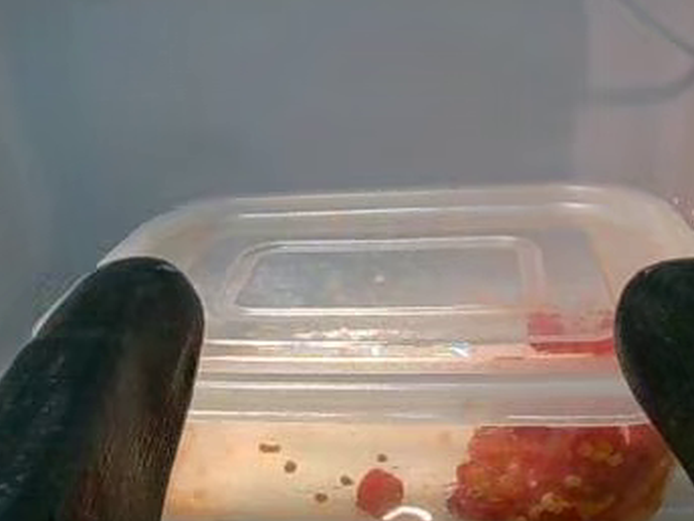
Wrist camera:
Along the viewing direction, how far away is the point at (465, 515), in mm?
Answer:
212 mm.
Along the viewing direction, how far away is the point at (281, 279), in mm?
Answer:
259 mm.
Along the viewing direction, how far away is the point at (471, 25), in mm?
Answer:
356 mm.
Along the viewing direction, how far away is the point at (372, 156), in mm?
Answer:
378 mm.
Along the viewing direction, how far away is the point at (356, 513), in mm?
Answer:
216 mm.
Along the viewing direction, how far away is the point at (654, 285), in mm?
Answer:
93 mm.
